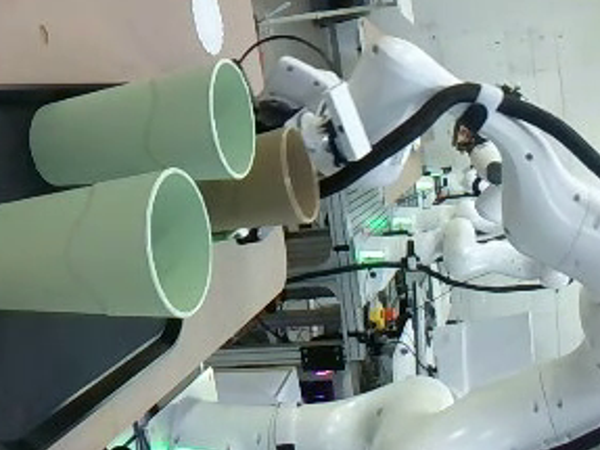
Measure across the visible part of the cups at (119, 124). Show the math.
True span ≈ 17.3 cm
Edge pixels: (29, 128), (255, 119)
Span in pixels = √((255 - 29)² + (128 - 119)²) = 226 px
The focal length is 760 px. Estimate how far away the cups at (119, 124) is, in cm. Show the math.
Distance from the camera = focal length × true span / span in pixels = 760 × 17.3 / 226 = 58.2 cm
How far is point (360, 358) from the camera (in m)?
2.747
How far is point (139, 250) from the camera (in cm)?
40.8
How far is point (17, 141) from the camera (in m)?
0.550
